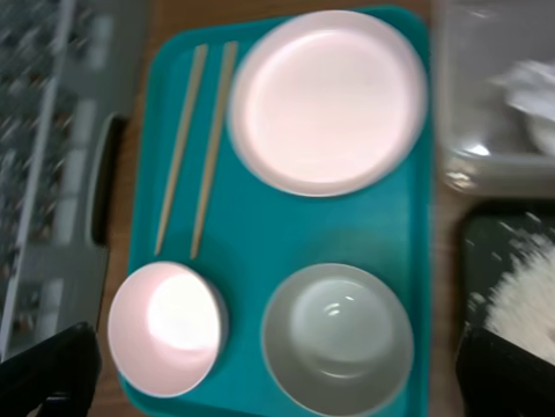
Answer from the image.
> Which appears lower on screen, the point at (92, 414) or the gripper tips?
In the image, the point at (92, 414) appears lower than the gripper tips.
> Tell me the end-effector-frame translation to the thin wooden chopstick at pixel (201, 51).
Shift 3.5 inches left, 2.2 inches up and 15.3 inches forward.
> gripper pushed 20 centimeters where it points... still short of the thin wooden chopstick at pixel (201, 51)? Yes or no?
Yes.
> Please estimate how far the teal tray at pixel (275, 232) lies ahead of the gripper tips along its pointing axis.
Something like 10.1 inches.
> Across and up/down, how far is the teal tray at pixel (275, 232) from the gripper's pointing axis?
Aligning the claw with the teal tray at pixel (275, 232) in the end effector's frame takes 0.1 inches left and 4.2 inches down.
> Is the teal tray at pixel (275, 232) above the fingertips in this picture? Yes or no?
Yes.
